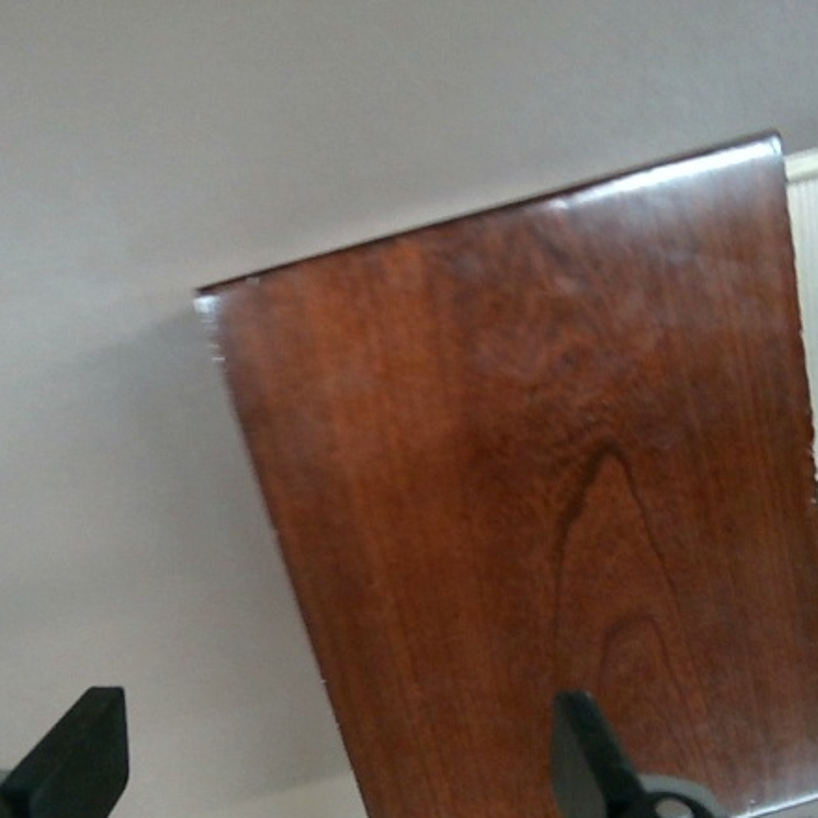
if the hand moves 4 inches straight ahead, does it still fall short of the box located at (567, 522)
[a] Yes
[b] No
[a] Yes
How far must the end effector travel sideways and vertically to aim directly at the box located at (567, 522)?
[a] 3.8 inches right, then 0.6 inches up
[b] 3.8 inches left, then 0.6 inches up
[a] 3.8 inches right, then 0.6 inches up
